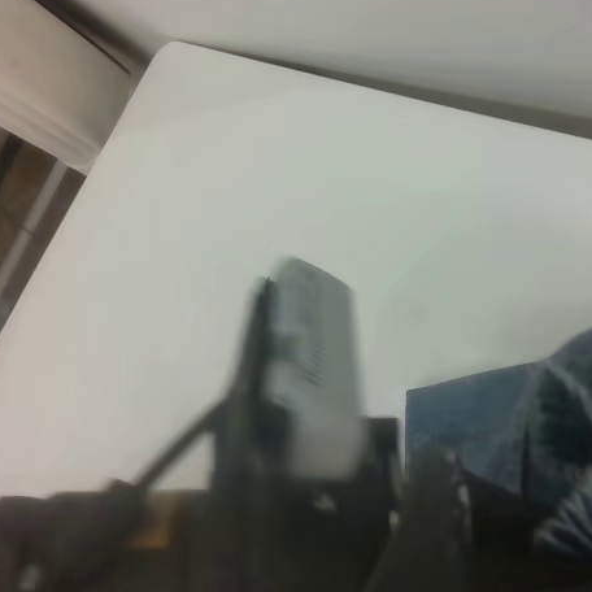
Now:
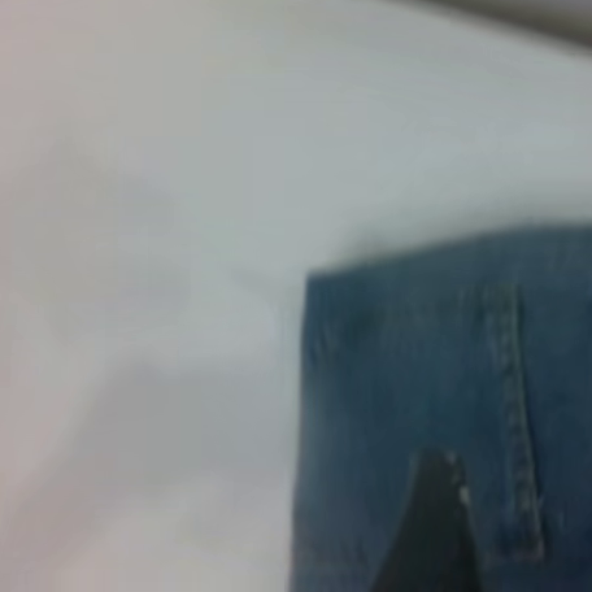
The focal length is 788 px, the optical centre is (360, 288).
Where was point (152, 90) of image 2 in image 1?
[292, 228]
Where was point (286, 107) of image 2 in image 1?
[405, 235]
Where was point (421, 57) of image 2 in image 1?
[522, 185]
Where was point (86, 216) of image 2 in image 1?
[239, 339]
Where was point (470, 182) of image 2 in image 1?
[572, 294]
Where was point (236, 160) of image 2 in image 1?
[364, 284]
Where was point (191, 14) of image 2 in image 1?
[323, 162]
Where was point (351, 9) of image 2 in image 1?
[459, 148]
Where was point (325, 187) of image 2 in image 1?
[441, 305]
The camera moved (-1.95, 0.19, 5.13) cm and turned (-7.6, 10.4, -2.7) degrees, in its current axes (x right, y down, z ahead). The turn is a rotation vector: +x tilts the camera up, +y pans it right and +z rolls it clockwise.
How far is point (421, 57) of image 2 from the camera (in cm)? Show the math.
In image 1: (522, 185)
Lens distortion: small
Without the rotation = (522, 185) rotated by (7.6, -10.4, 2.7) degrees = (386, 84)
Shift in x = 386 - 421 = -35 px
Pixels from centre = 386 - 360 = 26 px
Depth = (focal length × move right - pixels from centre × move ahead) / shift = (788 × (-1.95) - 26 × 5.13) / (-35) = (-1536.6 - 133.38) / (-35) = -1669.98 / (-35) = 47.7 cm
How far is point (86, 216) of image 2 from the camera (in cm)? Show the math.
In image 1: (239, 339)
Lens distortion: small
Without the rotation = (239, 339) rotated by (7.6, -10.4, 2.7) degrees = (86, 224)
Shift in y = 224 - 216 = 8 px, too small to triangulate
Estimated depth ≈ 54.7 cm
